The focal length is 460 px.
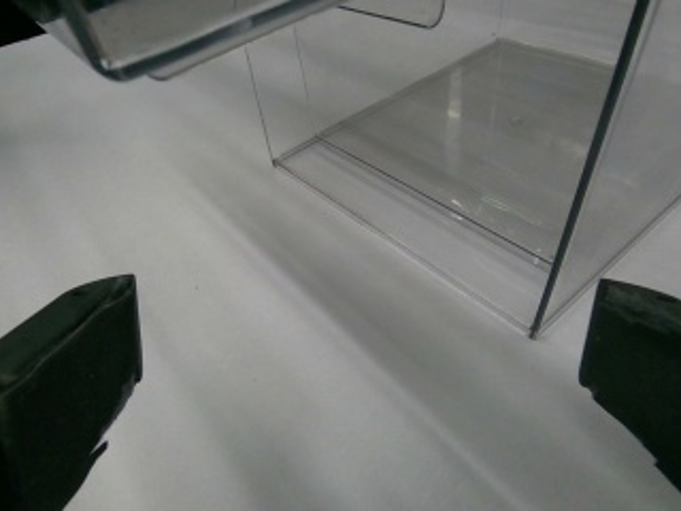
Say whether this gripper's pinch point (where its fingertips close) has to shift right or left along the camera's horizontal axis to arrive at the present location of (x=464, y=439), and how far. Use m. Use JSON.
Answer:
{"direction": "right", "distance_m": 0.034}

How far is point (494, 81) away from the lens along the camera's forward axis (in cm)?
28.1

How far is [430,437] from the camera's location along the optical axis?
0.137 meters

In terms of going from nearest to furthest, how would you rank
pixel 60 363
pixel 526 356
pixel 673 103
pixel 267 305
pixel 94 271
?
1. pixel 60 363
2. pixel 673 103
3. pixel 526 356
4. pixel 267 305
5. pixel 94 271

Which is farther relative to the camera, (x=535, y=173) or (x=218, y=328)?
(x=535, y=173)

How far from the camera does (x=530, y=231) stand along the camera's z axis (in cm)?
19.3

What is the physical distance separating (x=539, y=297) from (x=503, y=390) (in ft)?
0.136

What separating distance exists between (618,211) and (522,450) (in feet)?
0.263

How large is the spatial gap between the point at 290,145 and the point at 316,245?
3.27 inches

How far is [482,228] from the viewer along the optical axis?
0.197 metres

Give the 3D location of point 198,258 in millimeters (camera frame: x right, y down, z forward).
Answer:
(-63, 1, 201)

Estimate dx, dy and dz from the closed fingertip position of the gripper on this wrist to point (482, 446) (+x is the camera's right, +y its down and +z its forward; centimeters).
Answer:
(3.8, 4.8, 2.2)

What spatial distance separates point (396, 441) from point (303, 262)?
8.3cm

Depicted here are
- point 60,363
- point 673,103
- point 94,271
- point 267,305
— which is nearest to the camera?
point 60,363

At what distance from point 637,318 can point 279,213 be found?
0.162 metres

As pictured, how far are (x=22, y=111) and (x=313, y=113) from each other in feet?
0.758

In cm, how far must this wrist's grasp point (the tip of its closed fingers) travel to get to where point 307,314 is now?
6.5

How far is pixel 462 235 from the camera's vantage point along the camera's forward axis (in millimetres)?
196

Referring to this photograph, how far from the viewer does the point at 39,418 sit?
5.8 centimetres

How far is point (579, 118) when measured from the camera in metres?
0.246

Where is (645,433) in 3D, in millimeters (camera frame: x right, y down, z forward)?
(50, 29, 79)

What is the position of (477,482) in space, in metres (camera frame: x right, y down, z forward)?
(0.037, 0.062, 0.127)

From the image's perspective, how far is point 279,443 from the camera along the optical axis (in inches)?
5.50

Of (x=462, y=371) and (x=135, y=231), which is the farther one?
(x=135, y=231)

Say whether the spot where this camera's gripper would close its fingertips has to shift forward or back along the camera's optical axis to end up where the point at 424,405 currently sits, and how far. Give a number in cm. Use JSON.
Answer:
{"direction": "forward", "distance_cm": 3.2}

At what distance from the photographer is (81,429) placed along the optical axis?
6.7cm
